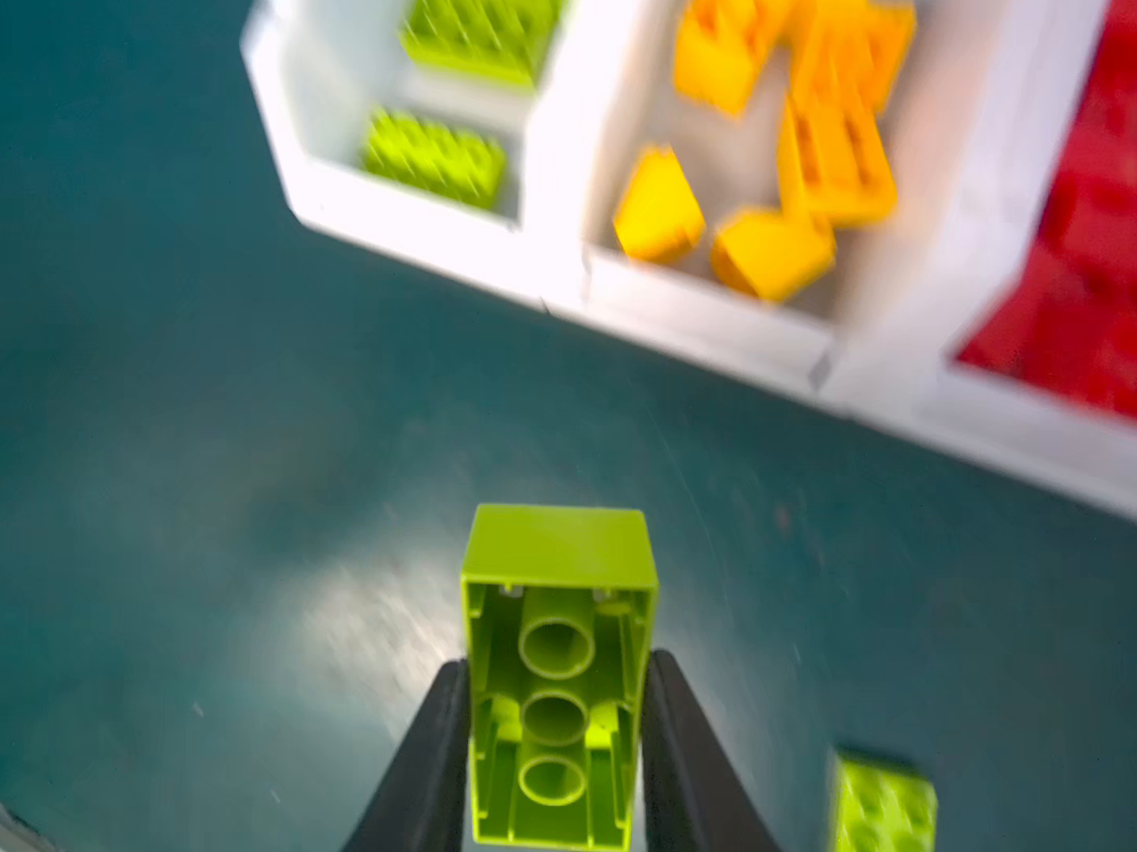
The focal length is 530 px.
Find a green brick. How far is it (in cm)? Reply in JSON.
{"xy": [432, 156], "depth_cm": 23.6}
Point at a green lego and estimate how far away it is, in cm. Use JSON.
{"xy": [559, 572], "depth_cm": 8.7}
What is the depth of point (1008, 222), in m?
0.146
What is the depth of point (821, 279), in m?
0.219
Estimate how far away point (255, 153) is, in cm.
28.0
